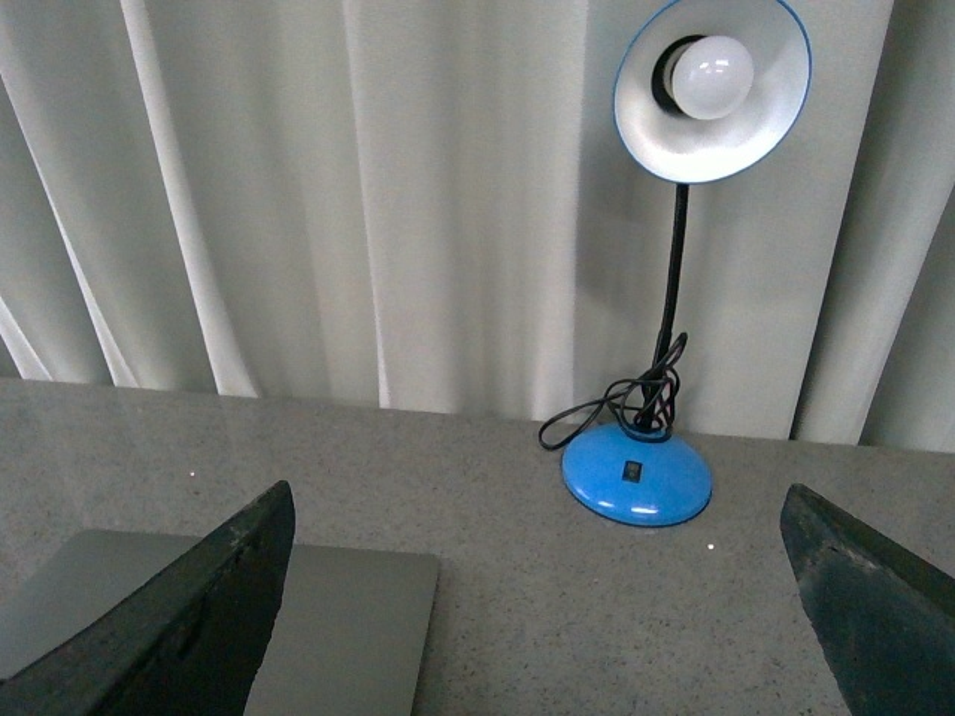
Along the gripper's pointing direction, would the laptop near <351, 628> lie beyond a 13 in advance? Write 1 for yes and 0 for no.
0
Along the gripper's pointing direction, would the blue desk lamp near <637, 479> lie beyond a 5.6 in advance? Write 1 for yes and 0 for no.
1
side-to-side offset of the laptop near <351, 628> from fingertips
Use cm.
9.6 cm to the left
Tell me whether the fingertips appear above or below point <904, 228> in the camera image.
below
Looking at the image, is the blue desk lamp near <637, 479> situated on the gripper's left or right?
right
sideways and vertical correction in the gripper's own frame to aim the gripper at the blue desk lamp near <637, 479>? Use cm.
12.9 cm to the right / 27.4 cm down
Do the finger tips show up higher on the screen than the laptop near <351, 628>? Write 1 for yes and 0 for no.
1
